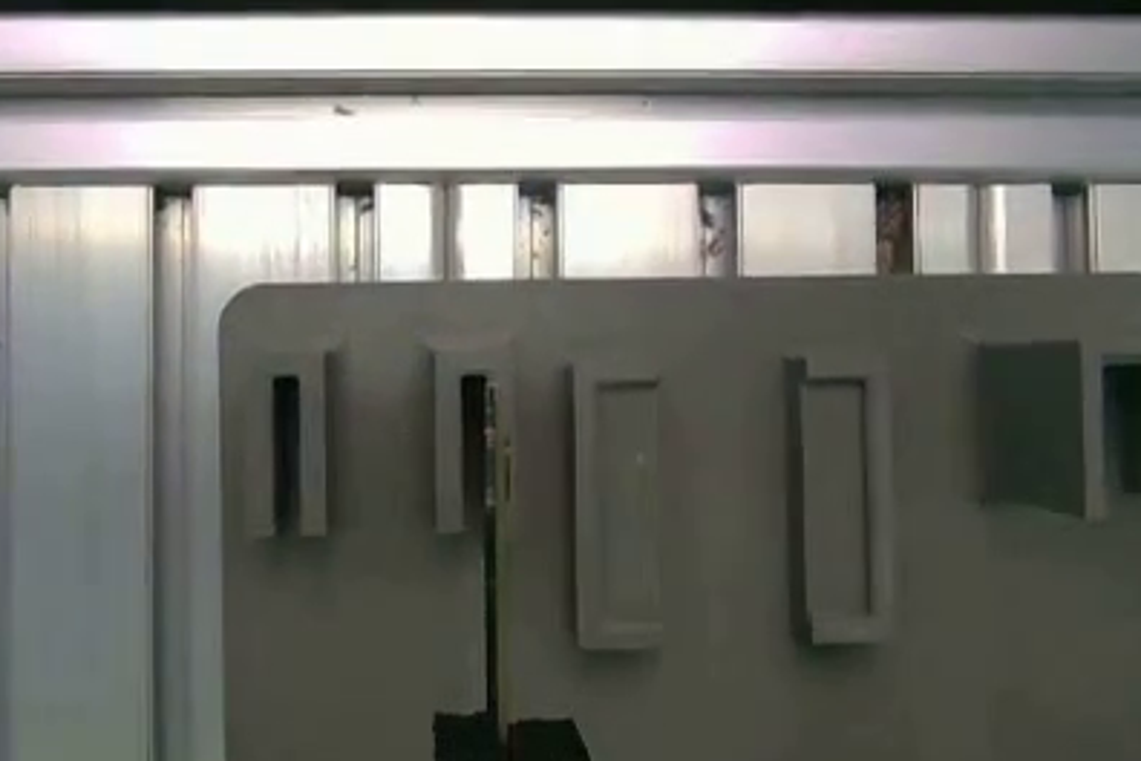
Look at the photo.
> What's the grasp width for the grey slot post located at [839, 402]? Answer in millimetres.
Around 21 mm
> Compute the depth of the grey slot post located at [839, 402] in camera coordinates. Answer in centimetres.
Around 23.5 cm
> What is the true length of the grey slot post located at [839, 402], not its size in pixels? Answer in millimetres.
Around 58 mm
